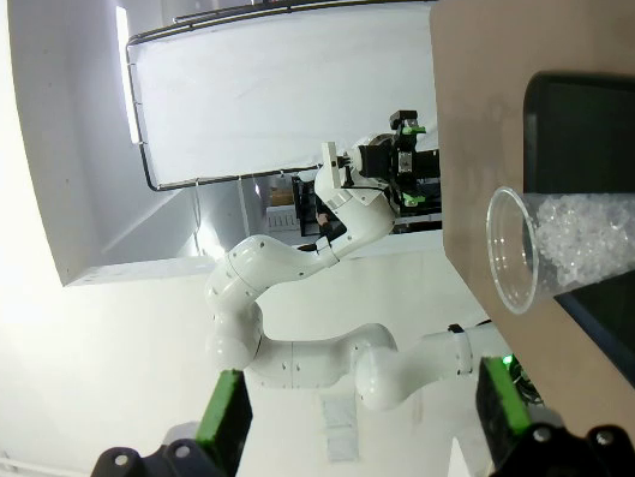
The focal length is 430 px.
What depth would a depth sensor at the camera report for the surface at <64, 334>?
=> 2.09 metres
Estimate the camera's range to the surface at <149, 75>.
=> 2.26 metres
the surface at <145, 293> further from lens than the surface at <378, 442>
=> no
